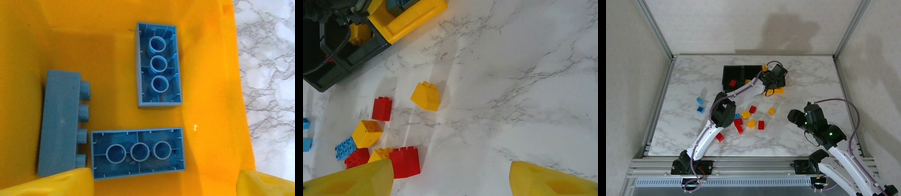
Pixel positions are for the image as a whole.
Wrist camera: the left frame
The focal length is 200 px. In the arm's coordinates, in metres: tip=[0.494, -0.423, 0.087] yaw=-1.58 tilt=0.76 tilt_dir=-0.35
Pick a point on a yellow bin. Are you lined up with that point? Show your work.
Yellow bin: at (215, 98)
Going straight down, the gripper lands at: (146, 171)
Error right in the image ≈ 0.032 m
Error up in the image ≈ 0.044 m
Image right, in the arm's axes = (cos(yaw), sin(yaw)) = (cos(-1.58), sin(-1.58)) = (-0.009, -1.000)
Image up, in the arm's axes = (-sin(yaw), cos(yaw)) = (1.000, -0.009)
Move = error right * image right + error up * image up = 0.032 * (-0.009, -1.000) + 0.044 * (1.000, -0.009) = (0.044, -0.032) m
Target = tip + move = (0.494, -0.423) + (0.044, -0.032) = (0.538, -0.455) m
Distance to move = sqrt(0.044^2 + (-0.032)^2) = 0.054 m
Lined up (within 0.02 m)? 0.054 >= 0.02, so no
